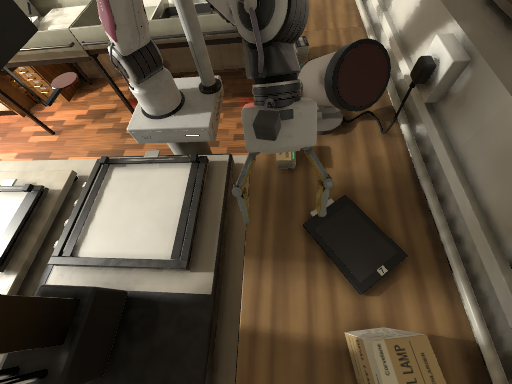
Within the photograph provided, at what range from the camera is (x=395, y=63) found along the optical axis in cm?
59.7

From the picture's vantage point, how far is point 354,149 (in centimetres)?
55.5

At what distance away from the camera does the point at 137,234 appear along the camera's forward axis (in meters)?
0.634

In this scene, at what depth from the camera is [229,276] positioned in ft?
2.085

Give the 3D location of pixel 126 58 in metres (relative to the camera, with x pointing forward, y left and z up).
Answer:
(0.614, 0.363, 0.374)

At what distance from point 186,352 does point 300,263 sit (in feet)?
1.116

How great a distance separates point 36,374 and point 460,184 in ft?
2.629

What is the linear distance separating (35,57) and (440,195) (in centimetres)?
226.0

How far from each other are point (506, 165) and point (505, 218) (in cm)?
7.4

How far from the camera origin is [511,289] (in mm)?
289

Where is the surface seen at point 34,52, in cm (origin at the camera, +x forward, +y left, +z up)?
(141.3, 142.8, 89.9)

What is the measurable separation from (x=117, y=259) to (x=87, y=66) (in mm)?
2806

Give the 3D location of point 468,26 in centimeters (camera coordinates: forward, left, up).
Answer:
(38.2, -37.0, 28.8)

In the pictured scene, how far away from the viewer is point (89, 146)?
79.03 inches

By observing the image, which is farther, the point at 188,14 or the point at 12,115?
the point at 12,115

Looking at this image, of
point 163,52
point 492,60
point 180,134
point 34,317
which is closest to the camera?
point 492,60

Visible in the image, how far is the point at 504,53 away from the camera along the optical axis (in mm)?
341

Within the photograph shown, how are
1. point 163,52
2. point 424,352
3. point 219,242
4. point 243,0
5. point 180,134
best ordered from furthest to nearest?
point 163,52 > point 180,134 > point 219,242 > point 424,352 > point 243,0

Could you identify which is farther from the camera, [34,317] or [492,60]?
[34,317]

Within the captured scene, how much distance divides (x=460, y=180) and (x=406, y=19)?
447mm

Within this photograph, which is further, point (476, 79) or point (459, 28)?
point (459, 28)

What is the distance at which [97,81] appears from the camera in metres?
2.488

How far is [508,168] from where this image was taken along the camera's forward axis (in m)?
0.304
